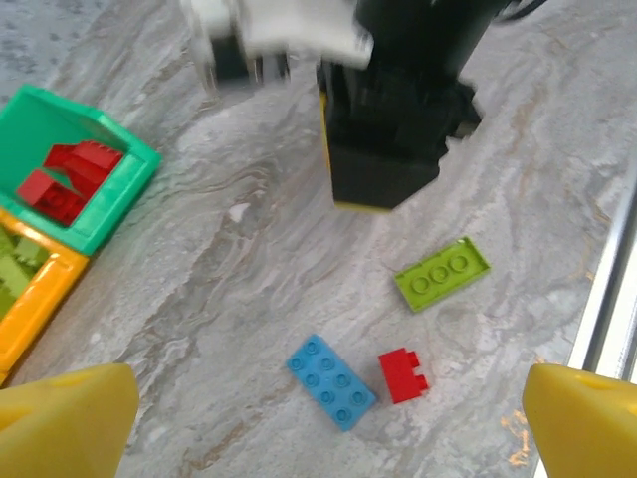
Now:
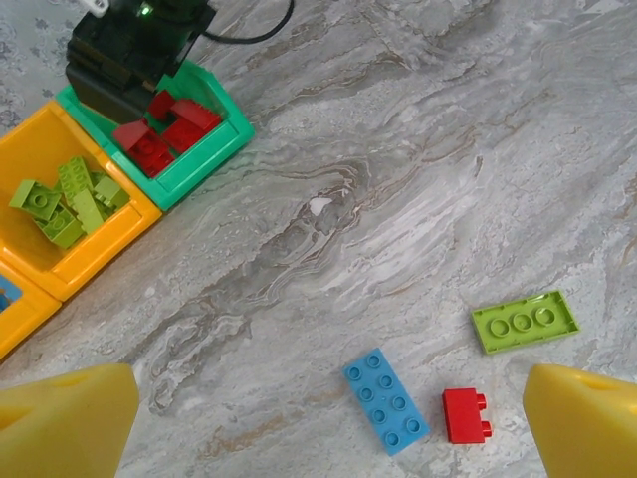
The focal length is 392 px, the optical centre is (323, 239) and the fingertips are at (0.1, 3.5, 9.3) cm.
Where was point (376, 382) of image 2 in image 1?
[317, 366]
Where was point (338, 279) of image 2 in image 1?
[270, 277]
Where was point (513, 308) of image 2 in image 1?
[430, 263]
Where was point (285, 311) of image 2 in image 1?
[226, 321]
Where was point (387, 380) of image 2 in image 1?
[327, 362]
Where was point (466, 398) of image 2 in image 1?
[399, 359]
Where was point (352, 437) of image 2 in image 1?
[311, 423]
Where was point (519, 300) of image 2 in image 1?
[435, 254]
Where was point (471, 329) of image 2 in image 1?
[398, 292]
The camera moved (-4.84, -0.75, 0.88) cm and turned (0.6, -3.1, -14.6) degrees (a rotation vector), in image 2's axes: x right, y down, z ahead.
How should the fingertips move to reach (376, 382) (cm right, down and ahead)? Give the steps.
Match in image 1: (317, 366)
Lens distortion: small
Corrected for the turn = (317, 366) rotated by (-0.6, 3.1, 14.6) degrees = (306, 367)
Disparity in x = 306 - 376 = -70 px
Pixels from centre = 306 - 323 = -17 px
Depth = (focal length · move right - pixels from centre · move ahead) / disparity = (392 · (-4.84) - (-17) · 0.88) / (-70) = (-1897.28 - (-14.96)) / (-70) = -1882.32 / (-70) = 26.9 cm
Right of the camera = (x - centre x) · depth / focal length = (376 - 323) · 26.9 / 392 = 3.6 cm
Down from the camera = (y - centre y) · depth / focal length = (382 - 239) · 26.9 / 392 = 9.8 cm
Offset = (right, down, depth) - fingertips = (3.6, 9.8, 26.9) - (0.1, 3.5, 9.3) = (3.5, 6.3, 17.6) cm
Between the fingers? no
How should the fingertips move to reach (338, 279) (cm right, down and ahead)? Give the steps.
Match in image 1: (270, 277)
Lens distortion: small
Corrected for the turn = (270, 277) rotated by (-0.6, 3.1, 14.6) degrees = (283, 269)
Disparity in x = 283 - 338 = -55 px
Pixels from centre = 283 - 323 = -40 px
Depth = (focal length · move right - pixels from centre · move ahead) / disparity = (392 · (-4.84) - (-40) · 0.88) / (-55) = (-1897.28 - (-35.2)) / (-55) = -1862.08 / (-55) = 33.9 cm
Right of the camera = (x - centre x) · depth / focal length = (338 - 323) · 33.9 / 392 = 1.3 cm
Down from the camera = (y - centre y) · depth / focal length = (279 - 239) · 33.9 / 392 = 3.5 cm
Offset = (right, down, depth) - fingertips = (1.3, 3.5, 33.9) - (0.1, 3.5, 9.3) = (1.2, 0.0, 24.6) cm
Between the fingers? no
